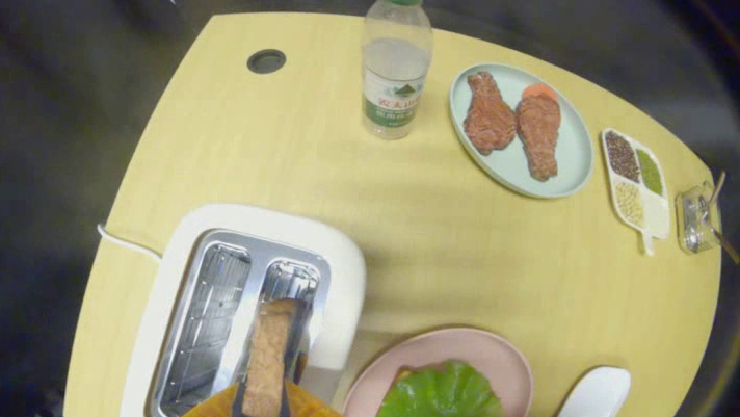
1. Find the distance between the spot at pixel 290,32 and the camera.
Its depth is about 0.504 m.
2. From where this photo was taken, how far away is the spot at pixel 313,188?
0.393 m, roughly.
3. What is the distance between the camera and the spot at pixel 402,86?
Roughly 0.302 m from the viewpoint.
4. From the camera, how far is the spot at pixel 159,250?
0.357 m.
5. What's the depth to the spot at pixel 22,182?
0.357 m from the camera.
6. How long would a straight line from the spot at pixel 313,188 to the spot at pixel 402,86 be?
They're about 0.171 m apart.
